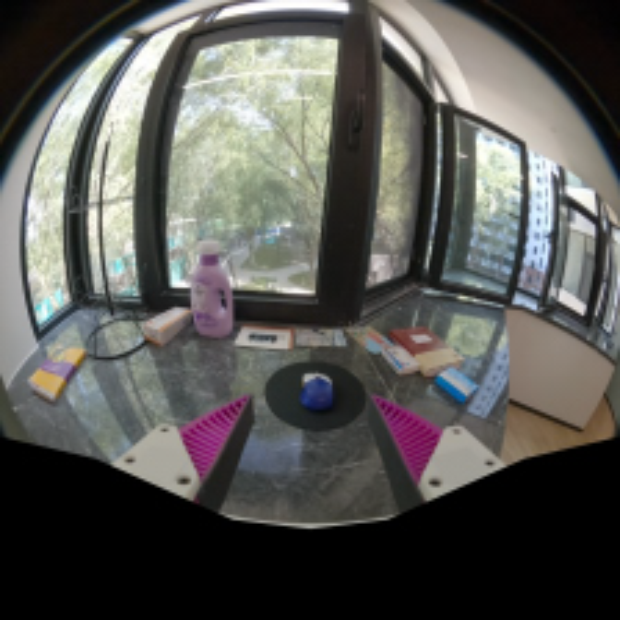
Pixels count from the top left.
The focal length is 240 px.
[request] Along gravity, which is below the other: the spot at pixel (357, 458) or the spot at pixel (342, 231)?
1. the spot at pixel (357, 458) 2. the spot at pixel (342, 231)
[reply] 1. the spot at pixel (357, 458)
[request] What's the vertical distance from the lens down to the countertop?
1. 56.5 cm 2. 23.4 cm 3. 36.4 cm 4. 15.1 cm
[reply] 3. 36.4 cm
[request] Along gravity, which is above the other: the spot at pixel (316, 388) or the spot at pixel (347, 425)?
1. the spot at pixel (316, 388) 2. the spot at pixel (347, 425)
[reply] 1. the spot at pixel (316, 388)
